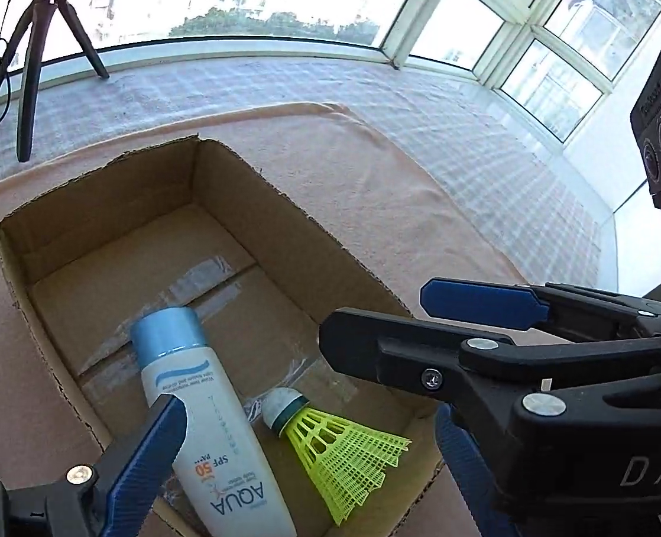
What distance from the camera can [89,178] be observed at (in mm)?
188

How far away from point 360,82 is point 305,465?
67.2cm

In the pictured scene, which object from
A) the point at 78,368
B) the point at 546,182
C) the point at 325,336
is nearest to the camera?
the point at 325,336

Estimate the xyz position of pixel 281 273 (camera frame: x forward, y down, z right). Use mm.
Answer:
(261, 4, -35)

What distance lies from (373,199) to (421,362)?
1.072 ft

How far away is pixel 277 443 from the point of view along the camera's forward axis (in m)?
0.19

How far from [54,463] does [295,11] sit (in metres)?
0.75

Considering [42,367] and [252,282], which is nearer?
[42,367]

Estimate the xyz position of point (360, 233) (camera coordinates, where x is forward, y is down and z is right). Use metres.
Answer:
(0.346, -0.033, 0.029)

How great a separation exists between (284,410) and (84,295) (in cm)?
14.9

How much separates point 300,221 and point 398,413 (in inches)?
5.82

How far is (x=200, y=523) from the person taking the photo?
0.467 feet

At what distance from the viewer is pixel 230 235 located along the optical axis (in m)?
0.27

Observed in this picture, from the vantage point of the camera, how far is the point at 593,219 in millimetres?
852

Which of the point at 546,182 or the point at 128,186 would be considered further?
the point at 546,182

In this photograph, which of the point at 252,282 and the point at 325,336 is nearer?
the point at 325,336

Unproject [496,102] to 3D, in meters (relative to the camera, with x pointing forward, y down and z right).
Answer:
(1.186, -0.644, 0.637)

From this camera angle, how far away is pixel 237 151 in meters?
0.36

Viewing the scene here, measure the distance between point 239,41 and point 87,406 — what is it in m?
0.61

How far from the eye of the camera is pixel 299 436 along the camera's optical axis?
0.17 metres

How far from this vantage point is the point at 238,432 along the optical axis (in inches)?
6.44

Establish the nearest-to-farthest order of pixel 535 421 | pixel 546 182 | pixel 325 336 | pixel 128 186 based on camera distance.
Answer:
pixel 535 421 → pixel 325 336 → pixel 128 186 → pixel 546 182

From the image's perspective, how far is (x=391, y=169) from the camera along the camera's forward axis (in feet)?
1.46
